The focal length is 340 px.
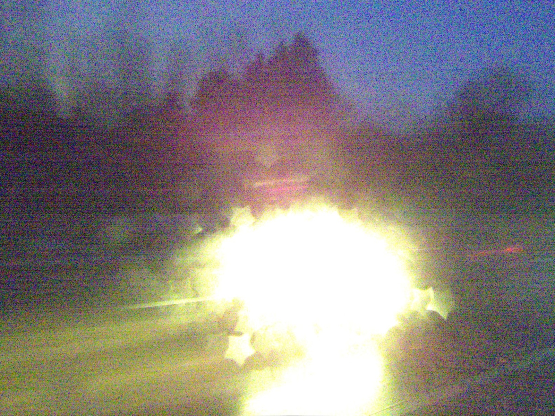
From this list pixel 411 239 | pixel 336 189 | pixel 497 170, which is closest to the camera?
pixel 411 239

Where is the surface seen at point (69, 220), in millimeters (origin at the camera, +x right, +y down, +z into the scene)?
(-7182, 425, 12188)

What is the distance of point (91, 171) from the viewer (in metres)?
13.5

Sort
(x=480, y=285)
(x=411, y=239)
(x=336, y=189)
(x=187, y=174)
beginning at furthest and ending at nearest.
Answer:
1. (x=336, y=189)
2. (x=187, y=174)
3. (x=480, y=285)
4. (x=411, y=239)

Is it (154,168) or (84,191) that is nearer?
(84,191)

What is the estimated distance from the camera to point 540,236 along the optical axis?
1963cm

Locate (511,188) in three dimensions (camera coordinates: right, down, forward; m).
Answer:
(18.93, -1.54, 26.69)

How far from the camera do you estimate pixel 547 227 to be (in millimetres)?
24978

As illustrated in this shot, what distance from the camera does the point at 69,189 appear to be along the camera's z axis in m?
13.1

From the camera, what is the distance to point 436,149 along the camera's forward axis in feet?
71.1

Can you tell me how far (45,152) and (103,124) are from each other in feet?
14.1

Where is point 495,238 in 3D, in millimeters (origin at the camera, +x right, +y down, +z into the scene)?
(3670, 497, 5559)

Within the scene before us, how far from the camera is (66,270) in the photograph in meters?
8.50

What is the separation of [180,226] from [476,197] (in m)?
21.6

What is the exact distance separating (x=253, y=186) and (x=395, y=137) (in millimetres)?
11176

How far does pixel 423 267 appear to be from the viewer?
4.67m

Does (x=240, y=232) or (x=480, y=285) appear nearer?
(x=480, y=285)

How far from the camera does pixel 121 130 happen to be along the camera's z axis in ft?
51.7

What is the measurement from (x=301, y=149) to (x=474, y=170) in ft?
42.4

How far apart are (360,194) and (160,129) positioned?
1135cm

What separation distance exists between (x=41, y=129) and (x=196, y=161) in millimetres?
6245

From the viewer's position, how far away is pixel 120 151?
14956 mm
